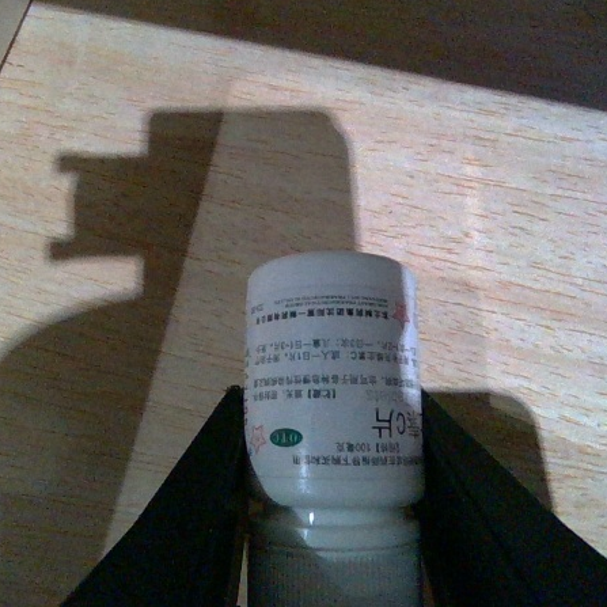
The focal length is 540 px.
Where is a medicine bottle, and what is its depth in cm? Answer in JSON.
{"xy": [334, 437], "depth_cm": 7.7}
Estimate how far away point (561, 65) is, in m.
0.130
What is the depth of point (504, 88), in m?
0.128
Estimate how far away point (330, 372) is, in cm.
8.0
